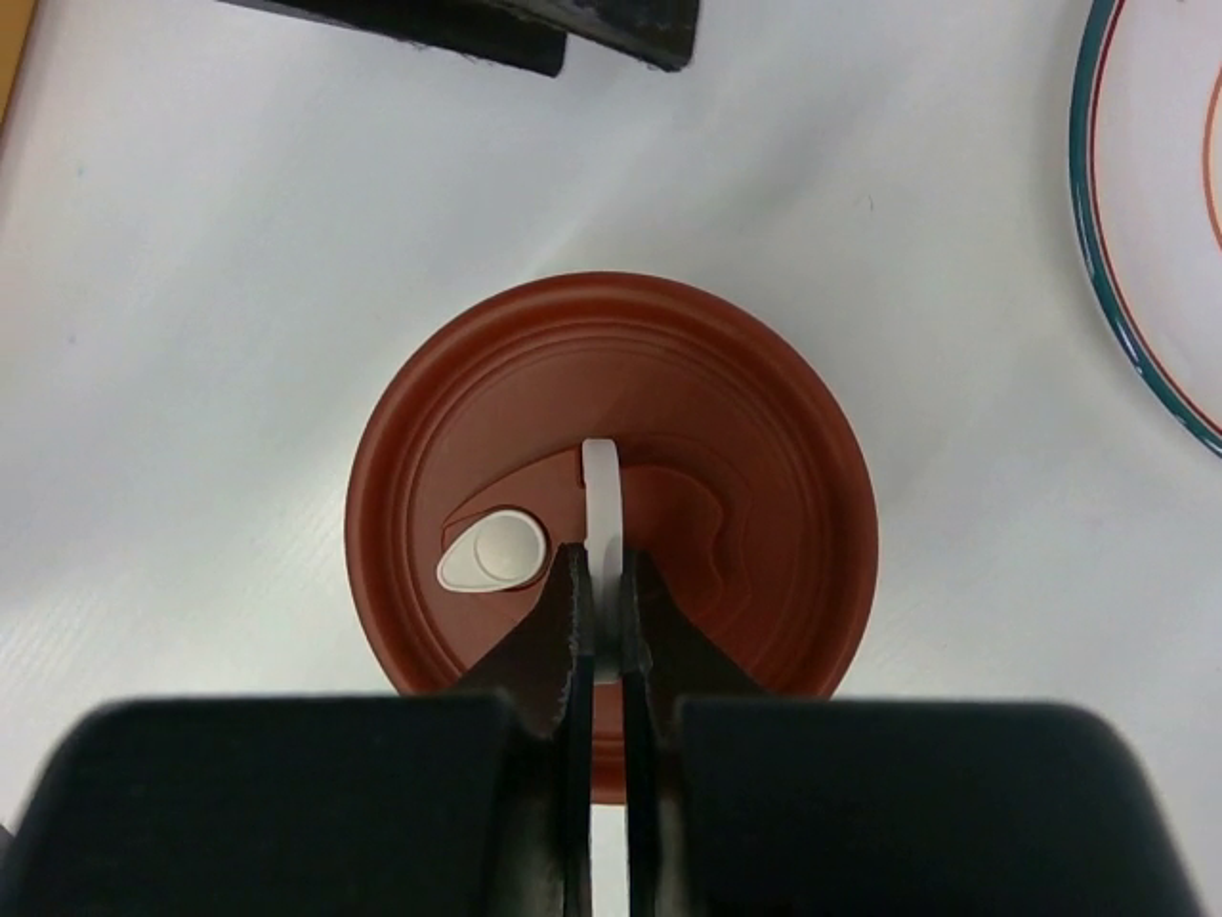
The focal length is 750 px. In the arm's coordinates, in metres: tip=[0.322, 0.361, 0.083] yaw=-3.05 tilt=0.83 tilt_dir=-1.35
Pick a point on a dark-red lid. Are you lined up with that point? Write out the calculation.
Dark-red lid: at (764, 459)
Spot straight below the gripper: (648, 520)
Offset right in the image ~ 0.031 m
Offset up in the image ~ 0.020 m
Image right, in the arm's axes = (cos(yaw), sin(yaw)) = (cos(-3.05), sin(-3.05)) = (-0.996, -0.091)
Image up, in the arm's axes = (-sin(yaw), cos(yaw)) = (0.091, -0.996)
Move = offset right * image right + offset up * image up = 0.031 * (-0.996, -0.091) + 0.020 * (0.091, -0.996) = (-0.029, -0.023) m
Goal = tip + move = (0.322, 0.361) + (-0.029, -0.023) = (0.293, 0.338) m
Distance to move = sqrt((-0.029)**2 + (-0.023)**2) = 0.037 m
Lined up (within 0.02 m)? 0.037 >= 0.02, so no
